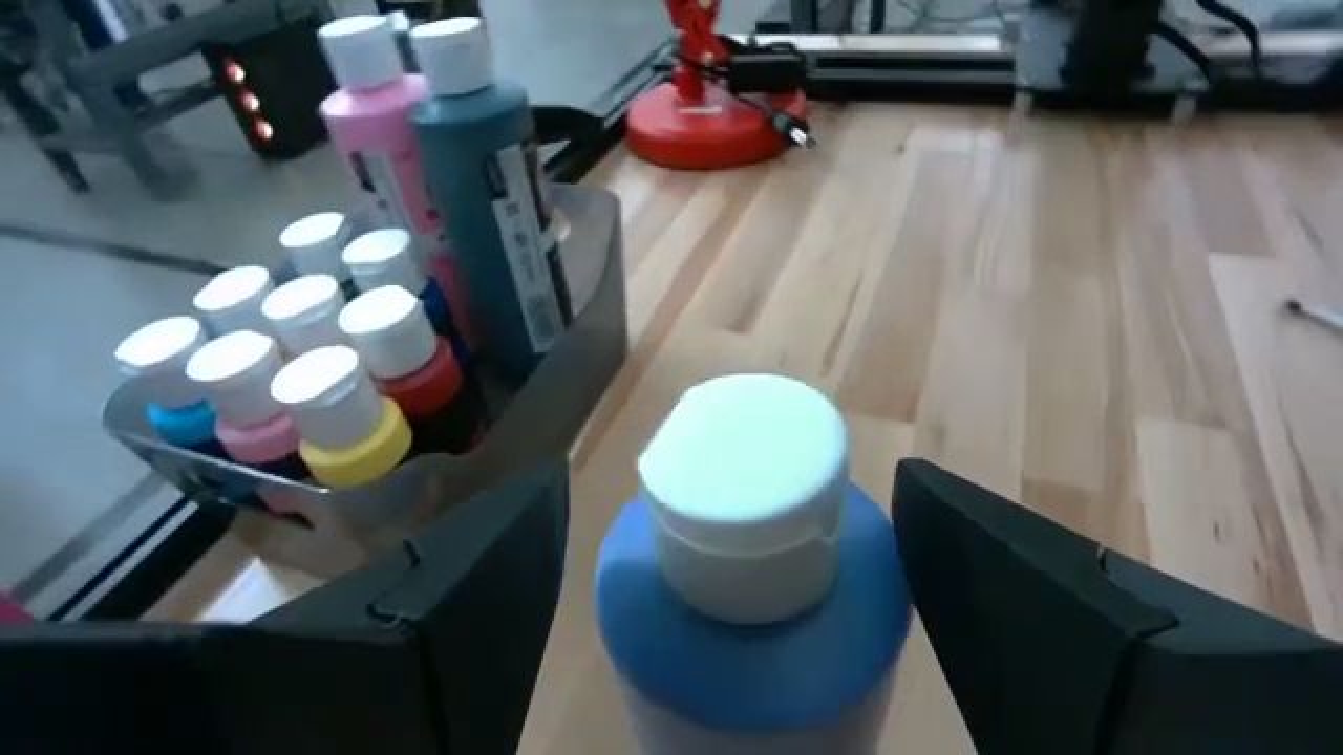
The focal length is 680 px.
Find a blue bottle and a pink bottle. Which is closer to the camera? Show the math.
Blue bottle: at (752, 598), depth ≈ 8.7 cm
Pink bottle: at (366, 108), depth ≈ 28.1 cm
Compare the depths: 8.7 < 28.1
Closer to the camera: blue bottle
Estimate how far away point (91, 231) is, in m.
2.71
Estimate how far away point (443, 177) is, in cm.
27.5
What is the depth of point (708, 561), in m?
0.08
